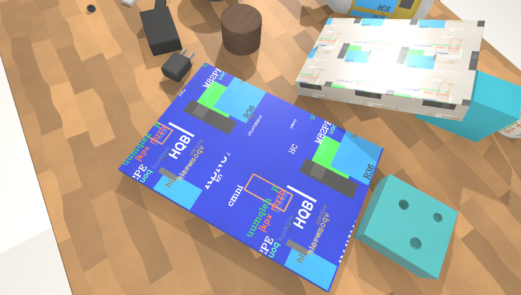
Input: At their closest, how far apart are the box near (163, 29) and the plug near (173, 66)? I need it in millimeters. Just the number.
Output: 10
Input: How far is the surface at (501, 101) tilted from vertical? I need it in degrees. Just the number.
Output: 90
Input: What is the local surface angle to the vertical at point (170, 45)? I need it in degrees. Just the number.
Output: 0
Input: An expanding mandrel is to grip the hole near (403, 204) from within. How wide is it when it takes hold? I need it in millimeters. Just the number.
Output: 11
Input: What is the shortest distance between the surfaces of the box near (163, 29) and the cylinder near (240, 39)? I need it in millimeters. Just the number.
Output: 57
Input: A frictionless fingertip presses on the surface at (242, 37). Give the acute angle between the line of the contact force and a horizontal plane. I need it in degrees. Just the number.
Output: 0
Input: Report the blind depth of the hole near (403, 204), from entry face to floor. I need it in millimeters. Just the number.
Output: 15
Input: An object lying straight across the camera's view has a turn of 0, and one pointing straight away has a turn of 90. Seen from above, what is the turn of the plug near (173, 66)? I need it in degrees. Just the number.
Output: 62
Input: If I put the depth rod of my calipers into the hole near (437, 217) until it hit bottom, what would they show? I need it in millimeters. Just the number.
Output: 6
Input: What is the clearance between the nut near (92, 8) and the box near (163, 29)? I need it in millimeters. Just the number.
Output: 78
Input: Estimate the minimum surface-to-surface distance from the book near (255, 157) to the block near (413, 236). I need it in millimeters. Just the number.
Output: 8
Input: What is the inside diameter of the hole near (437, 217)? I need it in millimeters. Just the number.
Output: 10
